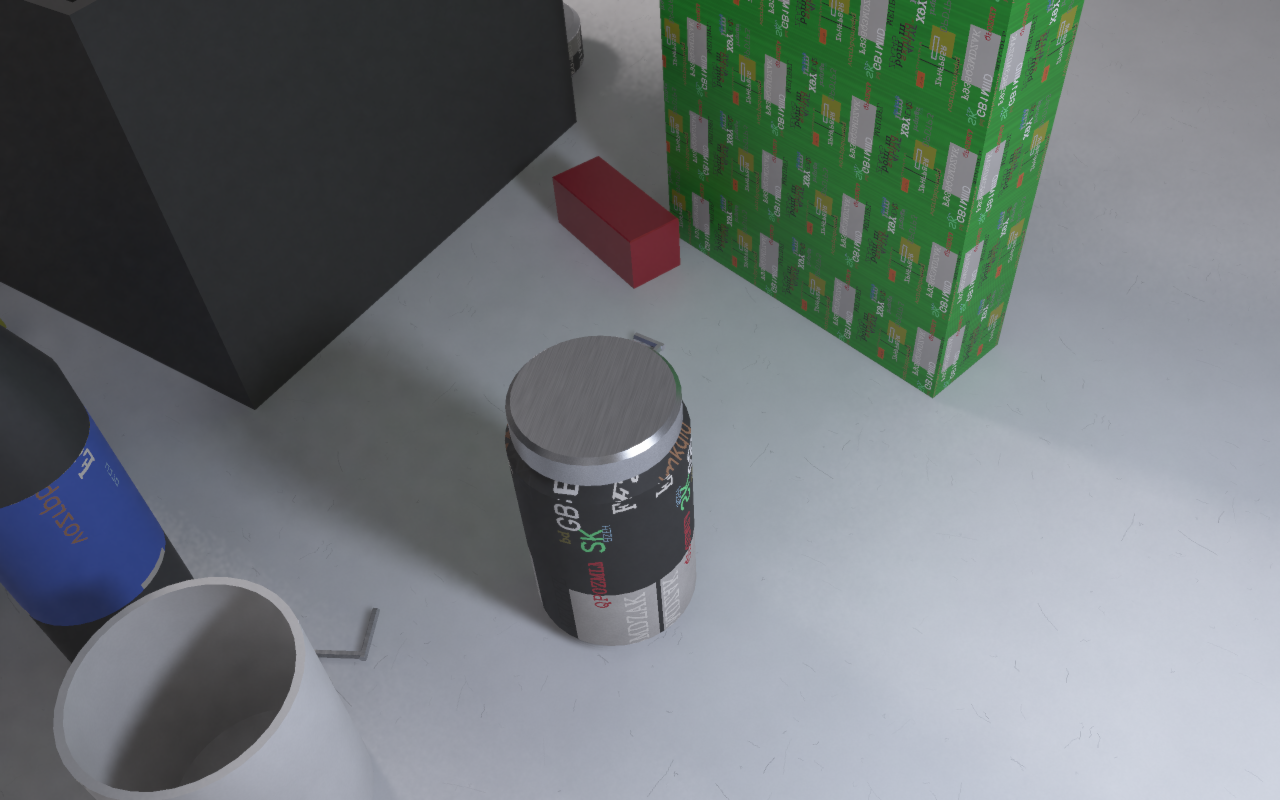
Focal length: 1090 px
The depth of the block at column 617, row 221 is 0.60 m.
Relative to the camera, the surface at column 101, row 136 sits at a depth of 0.46 m.
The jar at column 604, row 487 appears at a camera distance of 0.39 m.
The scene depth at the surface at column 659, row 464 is 0.39 m.
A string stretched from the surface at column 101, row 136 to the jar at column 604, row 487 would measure 0.27 m.
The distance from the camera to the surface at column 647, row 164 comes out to 0.70 m.
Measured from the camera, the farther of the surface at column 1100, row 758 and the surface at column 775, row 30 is the surface at column 775, row 30.
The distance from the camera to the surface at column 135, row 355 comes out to 0.60 m.
